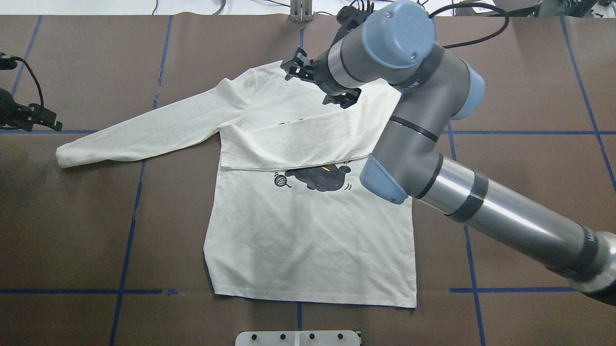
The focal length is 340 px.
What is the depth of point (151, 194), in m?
0.831
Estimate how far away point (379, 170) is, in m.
0.470
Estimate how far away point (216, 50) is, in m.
0.987
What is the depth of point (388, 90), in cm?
93.6
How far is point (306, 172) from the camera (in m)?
0.856
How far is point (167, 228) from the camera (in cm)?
80.0
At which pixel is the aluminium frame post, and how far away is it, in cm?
(301, 10), 99.0 cm
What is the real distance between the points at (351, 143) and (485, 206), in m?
0.456
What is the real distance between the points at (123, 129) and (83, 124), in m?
0.106
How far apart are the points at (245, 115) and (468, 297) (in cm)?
70.2
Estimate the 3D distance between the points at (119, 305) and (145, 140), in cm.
40.5
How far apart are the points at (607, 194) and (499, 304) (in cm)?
41.7
